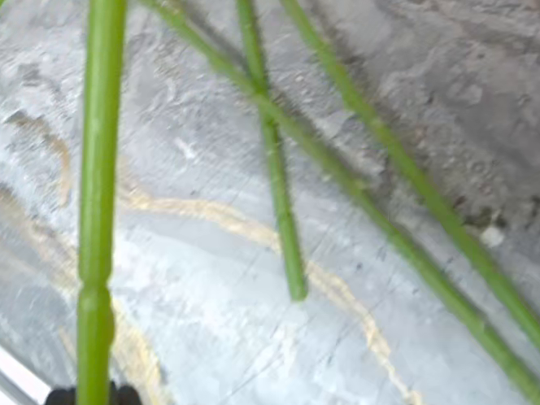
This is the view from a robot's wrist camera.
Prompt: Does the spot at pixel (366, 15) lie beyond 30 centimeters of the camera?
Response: no

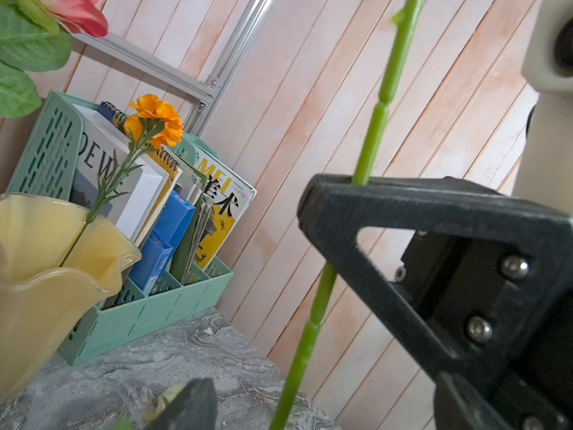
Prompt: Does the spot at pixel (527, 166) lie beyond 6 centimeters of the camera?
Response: yes

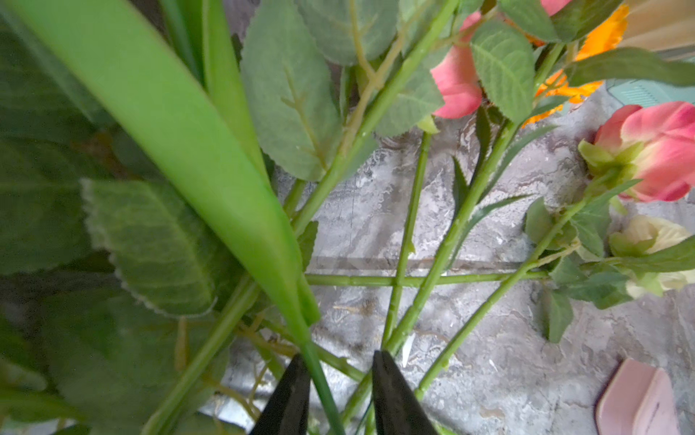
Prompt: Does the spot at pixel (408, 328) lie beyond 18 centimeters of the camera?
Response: no

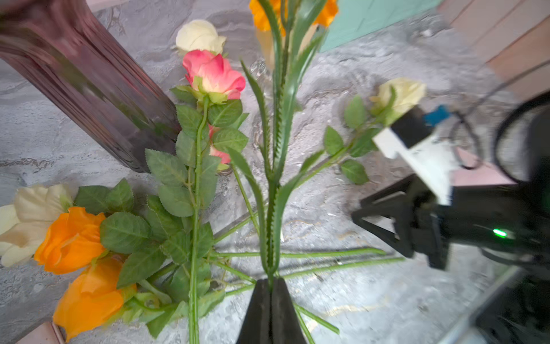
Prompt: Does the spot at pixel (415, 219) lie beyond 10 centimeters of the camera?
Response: yes

